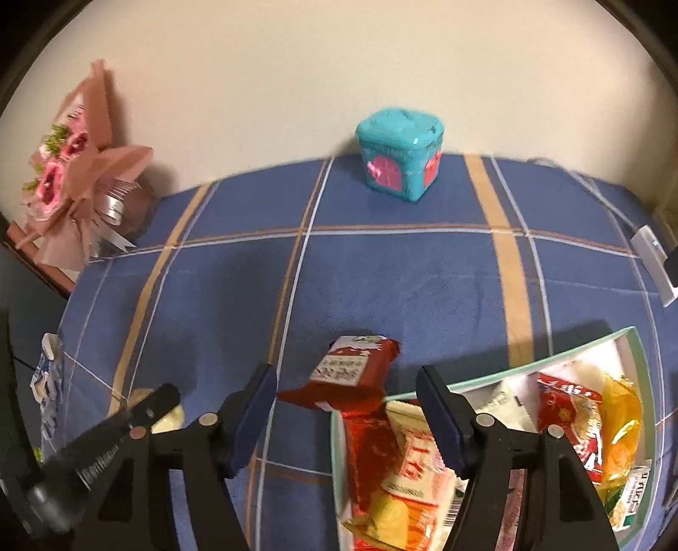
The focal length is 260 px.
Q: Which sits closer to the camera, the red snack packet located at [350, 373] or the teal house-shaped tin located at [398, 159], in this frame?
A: The red snack packet.
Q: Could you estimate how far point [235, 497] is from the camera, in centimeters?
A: 15.8 centimeters.
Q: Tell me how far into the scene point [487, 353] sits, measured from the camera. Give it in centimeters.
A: I'd say 18.2 centimeters.
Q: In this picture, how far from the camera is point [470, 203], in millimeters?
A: Around 255 millimeters.
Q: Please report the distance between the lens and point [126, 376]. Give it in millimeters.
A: Point [126, 376] sits about 233 millimeters away.
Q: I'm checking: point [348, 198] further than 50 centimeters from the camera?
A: No
